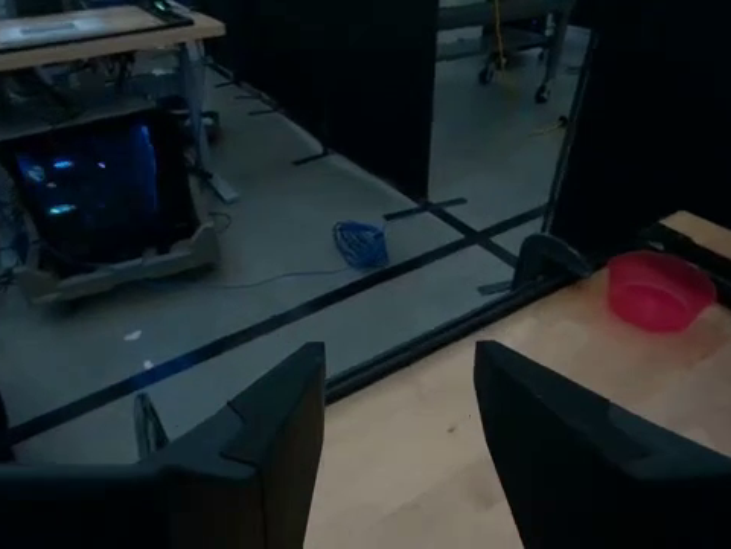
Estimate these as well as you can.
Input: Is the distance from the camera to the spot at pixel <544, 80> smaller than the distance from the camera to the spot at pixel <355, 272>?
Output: No.
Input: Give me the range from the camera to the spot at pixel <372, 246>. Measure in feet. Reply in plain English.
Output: Close to 6.7 ft.
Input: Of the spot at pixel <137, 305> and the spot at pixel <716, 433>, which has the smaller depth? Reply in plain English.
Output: Pretty sure it's the spot at pixel <716, 433>.
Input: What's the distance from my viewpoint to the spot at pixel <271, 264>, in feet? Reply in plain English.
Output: 6.8 ft, roughly.
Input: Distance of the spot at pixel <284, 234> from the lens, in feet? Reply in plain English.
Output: 7.4 ft or so.
